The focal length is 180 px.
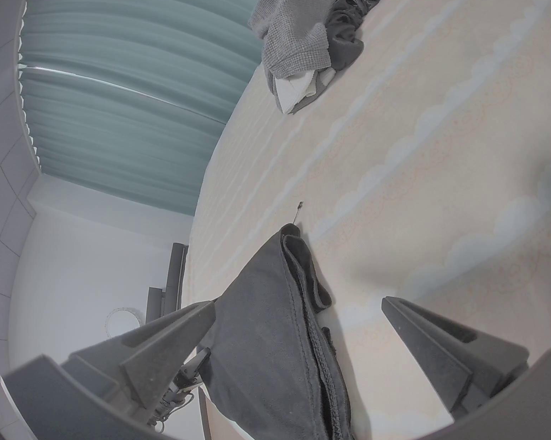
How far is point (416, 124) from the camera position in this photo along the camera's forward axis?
0.302 feet

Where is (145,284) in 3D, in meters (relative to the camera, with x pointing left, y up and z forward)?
(1.689, -0.831, 2.061)

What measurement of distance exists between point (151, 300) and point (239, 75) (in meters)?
2.522

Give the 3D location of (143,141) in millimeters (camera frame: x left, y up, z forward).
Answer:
(1319, 750, 1529)

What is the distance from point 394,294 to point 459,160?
85 millimetres

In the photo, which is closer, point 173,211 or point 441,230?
point 441,230

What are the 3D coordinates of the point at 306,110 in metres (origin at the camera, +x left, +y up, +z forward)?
(-0.041, 0.151, 0.226)

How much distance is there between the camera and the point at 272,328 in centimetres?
15.1

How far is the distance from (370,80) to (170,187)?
2463 mm

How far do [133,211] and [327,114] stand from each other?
2.861 metres

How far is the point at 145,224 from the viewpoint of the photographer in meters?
2.247

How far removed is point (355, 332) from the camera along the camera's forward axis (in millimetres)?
105

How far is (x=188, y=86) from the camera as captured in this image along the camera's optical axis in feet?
3.849

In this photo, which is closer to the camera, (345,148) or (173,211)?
(345,148)

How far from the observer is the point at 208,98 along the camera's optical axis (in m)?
1.284

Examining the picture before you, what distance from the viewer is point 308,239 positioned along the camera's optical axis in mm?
167

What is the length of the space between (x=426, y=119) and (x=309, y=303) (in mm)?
152

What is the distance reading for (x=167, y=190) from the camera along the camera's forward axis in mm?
2172

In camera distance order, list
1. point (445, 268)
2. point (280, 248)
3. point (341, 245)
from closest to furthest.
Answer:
point (445, 268), point (341, 245), point (280, 248)

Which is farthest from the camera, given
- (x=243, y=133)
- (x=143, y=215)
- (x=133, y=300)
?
(x=143, y=215)

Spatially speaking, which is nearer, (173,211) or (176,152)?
(176,152)

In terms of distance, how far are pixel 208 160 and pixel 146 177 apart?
0.842m

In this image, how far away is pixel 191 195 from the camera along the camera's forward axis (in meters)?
2.304
